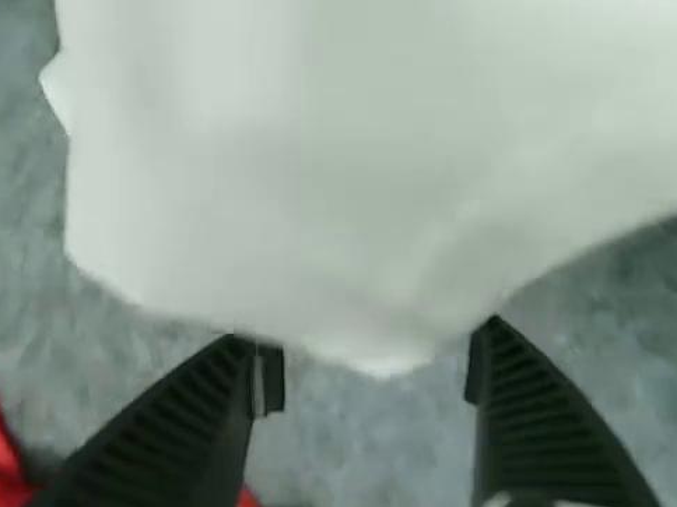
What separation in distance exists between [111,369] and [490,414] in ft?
0.368

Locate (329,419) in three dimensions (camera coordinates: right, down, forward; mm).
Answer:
(-3, 47, 180)

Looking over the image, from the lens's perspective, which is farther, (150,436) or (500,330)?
(500,330)

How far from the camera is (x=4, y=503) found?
17.7cm

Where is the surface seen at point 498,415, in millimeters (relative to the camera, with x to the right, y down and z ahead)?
(25, 25, 100)

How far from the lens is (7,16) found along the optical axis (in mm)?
139

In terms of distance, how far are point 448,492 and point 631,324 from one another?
7.1 centimetres

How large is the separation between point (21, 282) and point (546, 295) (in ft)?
0.446

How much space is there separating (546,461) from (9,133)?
13.6 centimetres

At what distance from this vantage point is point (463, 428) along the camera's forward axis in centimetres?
18.1

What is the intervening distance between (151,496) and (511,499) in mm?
46

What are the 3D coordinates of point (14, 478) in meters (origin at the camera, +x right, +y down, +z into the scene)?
(-0.093, 0.064, 0.182)

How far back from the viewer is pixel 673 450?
183mm

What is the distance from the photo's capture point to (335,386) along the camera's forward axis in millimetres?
175

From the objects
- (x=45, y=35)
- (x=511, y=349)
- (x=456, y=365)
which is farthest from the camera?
(x=456, y=365)

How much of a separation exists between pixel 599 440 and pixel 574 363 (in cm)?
8.5

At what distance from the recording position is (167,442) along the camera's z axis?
0.094 meters

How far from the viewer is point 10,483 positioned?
181mm

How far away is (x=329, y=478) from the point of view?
0.187 m

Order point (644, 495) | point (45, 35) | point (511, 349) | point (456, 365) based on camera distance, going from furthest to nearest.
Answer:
point (456, 365)
point (45, 35)
point (511, 349)
point (644, 495)

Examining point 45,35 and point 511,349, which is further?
point 45,35

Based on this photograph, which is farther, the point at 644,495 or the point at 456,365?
the point at 456,365

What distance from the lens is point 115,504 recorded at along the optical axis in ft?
0.271
